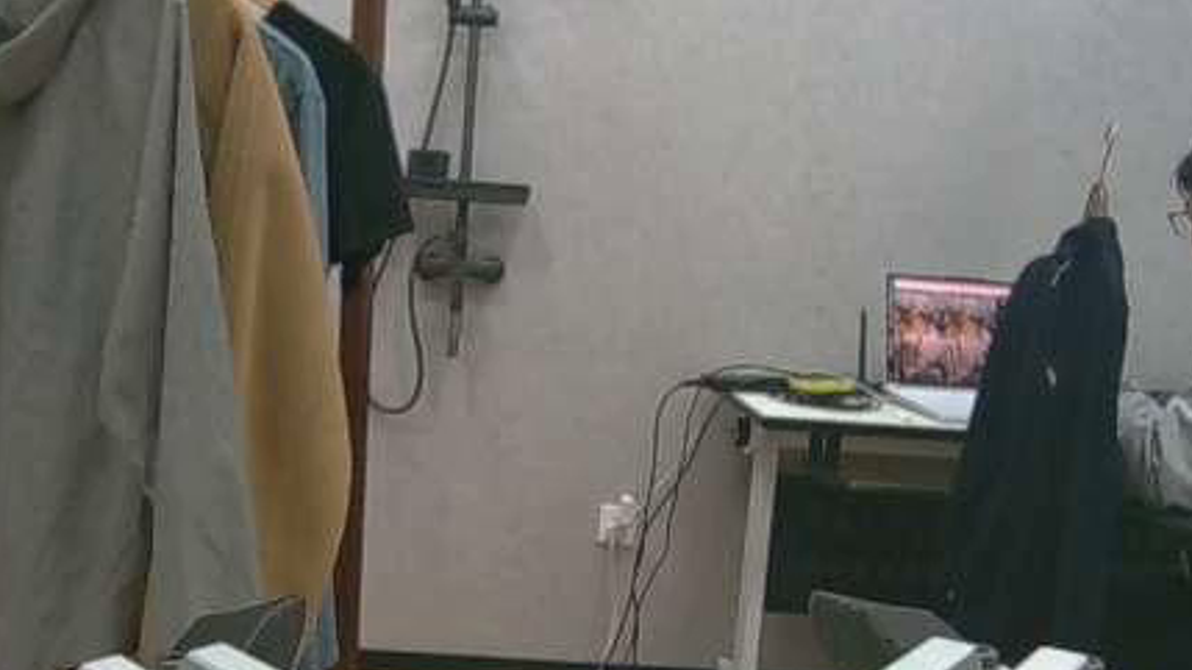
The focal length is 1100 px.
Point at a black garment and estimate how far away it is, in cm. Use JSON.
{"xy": [368, 204], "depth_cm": 111.5}
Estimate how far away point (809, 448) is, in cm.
213.3
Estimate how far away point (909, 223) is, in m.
2.428
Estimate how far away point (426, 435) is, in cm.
246.9
